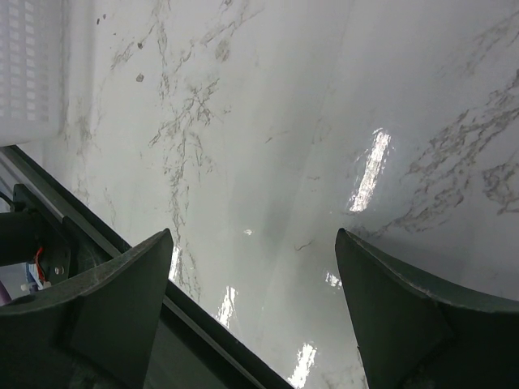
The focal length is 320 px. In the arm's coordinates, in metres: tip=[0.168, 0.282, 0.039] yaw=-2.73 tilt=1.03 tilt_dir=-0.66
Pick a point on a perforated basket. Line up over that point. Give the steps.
Perforated basket: at (31, 26)
Spot straight below the gripper: (288, 232)
Error right in the picture ≈ -0.271 m
Error up in the picture ≈ 0.187 m
Picture right, in the arm's axes = (cos(yaw), sin(yaw)) = (cos(-2.73), sin(-2.73)) = (-0.916, -0.400)
Picture up, in the arm's axes = (-sin(yaw), cos(yaw)) = (0.400, -0.916)
Move = error right × picture right + error up × picture up = -0.271 × (-0.916, -0.400) + 0.187 × (0.400, -0.916) = (0.323, -0.063) m
Target = tip + move = (0.168, 0.282) + (0.323, -0.063) = (0.491, 0.219) m
Length of the move = √(0.323² + (-0.063)²) = 0.329 m
Lined up to begin with (within 0.02 m)? 0.329 ≥ 0.02, so no
